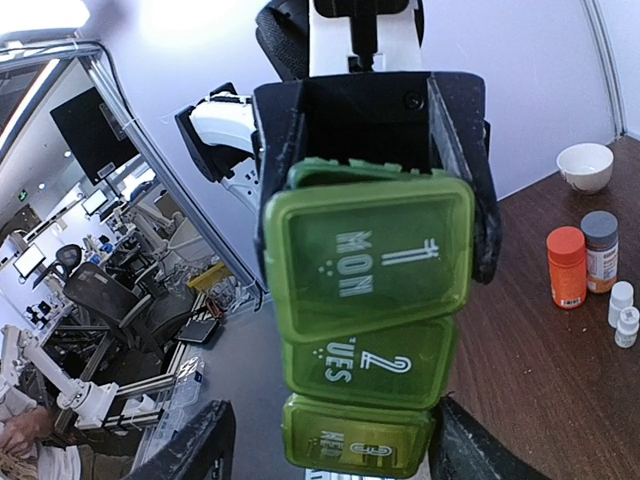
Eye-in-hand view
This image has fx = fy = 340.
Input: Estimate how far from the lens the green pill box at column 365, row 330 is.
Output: 0.06 metres
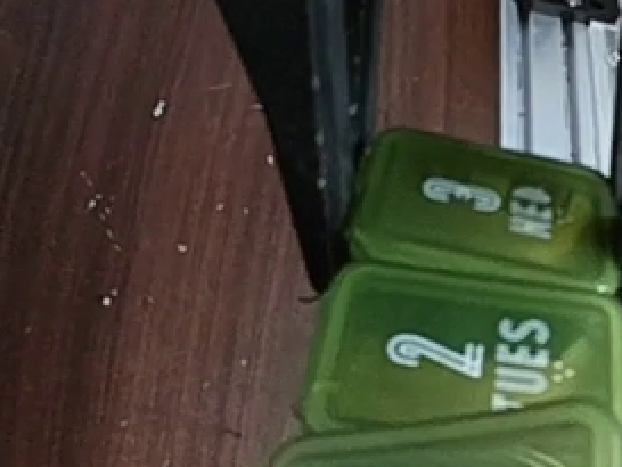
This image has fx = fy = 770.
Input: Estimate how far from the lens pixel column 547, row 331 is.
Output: 0.09 metres
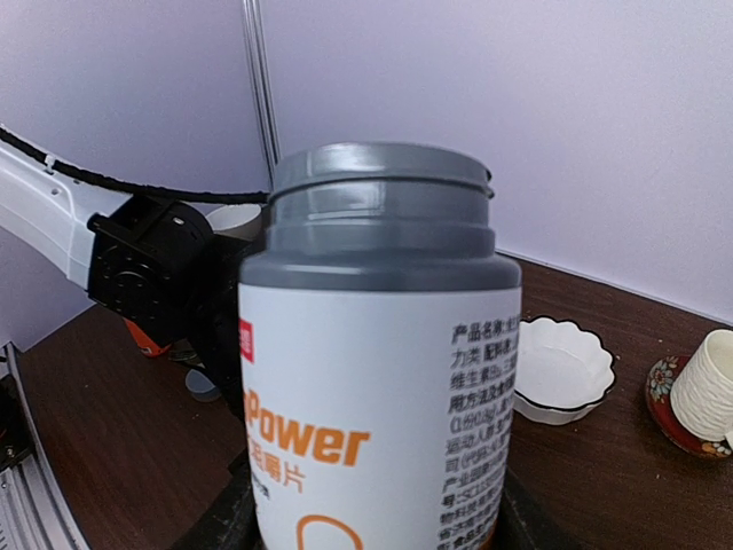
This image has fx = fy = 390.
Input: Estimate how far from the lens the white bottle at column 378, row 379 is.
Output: 0.05 metres
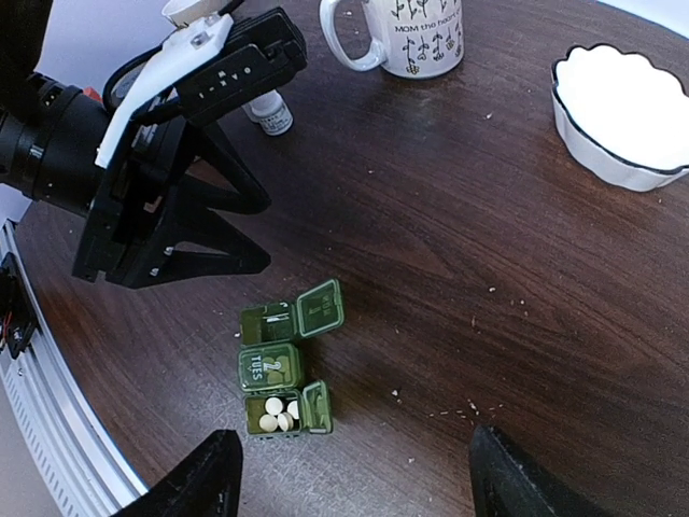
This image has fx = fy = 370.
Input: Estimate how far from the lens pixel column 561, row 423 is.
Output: 0.18 metres
